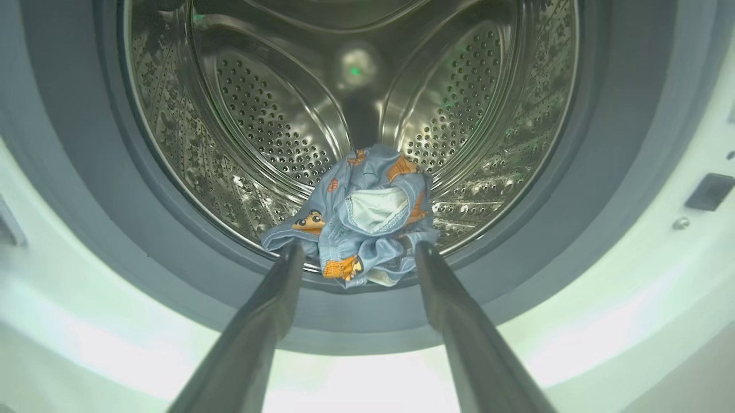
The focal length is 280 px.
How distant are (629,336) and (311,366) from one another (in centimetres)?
24.5

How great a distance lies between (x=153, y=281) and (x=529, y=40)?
501 mm

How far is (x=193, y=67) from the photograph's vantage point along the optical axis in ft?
1.307

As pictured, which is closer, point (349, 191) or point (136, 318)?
point (136, 318)

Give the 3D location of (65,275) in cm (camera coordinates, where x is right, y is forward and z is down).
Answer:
(-19.1, 16.3, 3.3)

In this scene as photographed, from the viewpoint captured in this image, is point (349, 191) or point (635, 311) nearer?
point (635, 311)

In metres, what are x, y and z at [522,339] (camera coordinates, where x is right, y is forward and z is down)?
(0.120, 0.221, 0.094)

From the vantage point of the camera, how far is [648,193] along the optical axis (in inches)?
5.86

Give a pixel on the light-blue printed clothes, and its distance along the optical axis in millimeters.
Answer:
(367, 218), 255 millimeters

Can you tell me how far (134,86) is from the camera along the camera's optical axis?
0.176 m

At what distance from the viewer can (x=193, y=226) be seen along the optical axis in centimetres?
21.6

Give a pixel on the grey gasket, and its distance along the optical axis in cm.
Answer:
(80, 172), 13.2 cm

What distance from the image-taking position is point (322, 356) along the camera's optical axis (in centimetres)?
22.5

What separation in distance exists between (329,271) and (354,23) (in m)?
0.358

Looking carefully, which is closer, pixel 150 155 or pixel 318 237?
pixel 150 155

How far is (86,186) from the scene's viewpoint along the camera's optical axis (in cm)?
13.5

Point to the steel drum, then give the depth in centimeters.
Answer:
[259, 115], 45.6 centimeters

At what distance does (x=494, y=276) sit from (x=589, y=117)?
0.119 m

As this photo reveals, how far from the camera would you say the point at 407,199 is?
255mm

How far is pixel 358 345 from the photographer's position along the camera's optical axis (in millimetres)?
219
